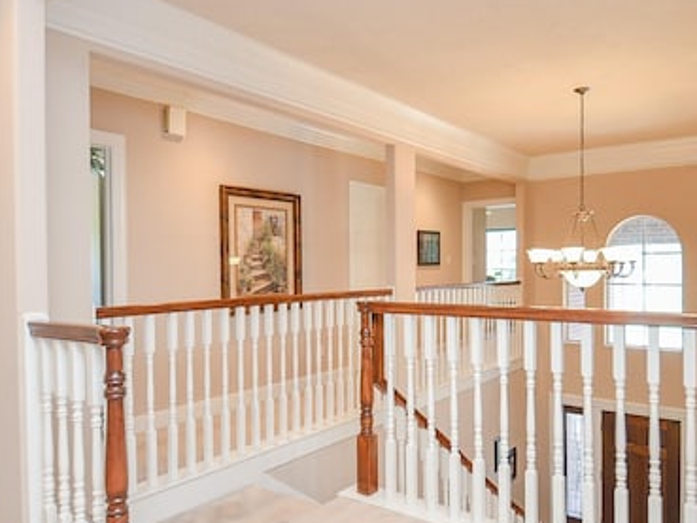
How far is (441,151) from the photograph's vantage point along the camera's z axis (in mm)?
5614

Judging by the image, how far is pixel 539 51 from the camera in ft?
12.3

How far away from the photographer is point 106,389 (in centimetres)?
188

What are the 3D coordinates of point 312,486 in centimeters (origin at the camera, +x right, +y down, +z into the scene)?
(-23, 148, 382)

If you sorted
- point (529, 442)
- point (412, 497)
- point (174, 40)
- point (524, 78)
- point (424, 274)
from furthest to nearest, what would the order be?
point (424, 274)
point (524, 78)
point (174, 40)
point (412, 497)
point (529, 442)

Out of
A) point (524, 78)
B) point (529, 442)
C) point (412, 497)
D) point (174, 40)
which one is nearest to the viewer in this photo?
point (529, 442)

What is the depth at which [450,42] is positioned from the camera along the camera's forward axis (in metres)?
3.64

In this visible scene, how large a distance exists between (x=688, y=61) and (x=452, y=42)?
5.48ft

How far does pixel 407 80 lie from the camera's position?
436 cm

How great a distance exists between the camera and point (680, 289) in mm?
6224

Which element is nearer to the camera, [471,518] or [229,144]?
[471,518]

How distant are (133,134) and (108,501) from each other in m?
3.00

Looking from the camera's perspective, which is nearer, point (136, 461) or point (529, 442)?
point (529, 442)

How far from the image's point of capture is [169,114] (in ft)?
14.6

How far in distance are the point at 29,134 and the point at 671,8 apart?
10.3 ft

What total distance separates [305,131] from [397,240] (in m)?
1.42

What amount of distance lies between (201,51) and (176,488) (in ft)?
7.71

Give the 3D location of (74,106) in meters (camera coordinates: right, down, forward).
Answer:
(-1.23, -0.69, 2.81)

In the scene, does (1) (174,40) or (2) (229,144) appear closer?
(1) (174,40)

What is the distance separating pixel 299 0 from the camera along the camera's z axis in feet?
10.3

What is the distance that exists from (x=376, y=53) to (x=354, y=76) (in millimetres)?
472

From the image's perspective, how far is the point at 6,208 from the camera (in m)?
2.32

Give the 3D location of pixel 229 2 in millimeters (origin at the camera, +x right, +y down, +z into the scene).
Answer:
(-602, -1334, 3169)
